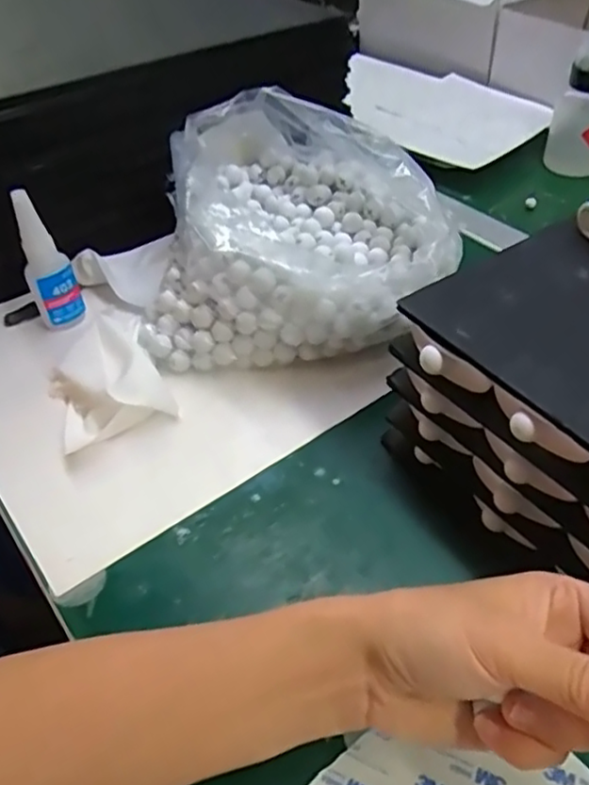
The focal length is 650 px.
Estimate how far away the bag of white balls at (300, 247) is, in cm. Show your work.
Edge pixels: (173, 241), (462, 241)
Physical size ≈ 22.4 cm
Size in pixels = 462 − 173 = 289 px
Depth = focal length × physical size / size in pixels = 650 × 22.4 / 289 = 50.4 cm
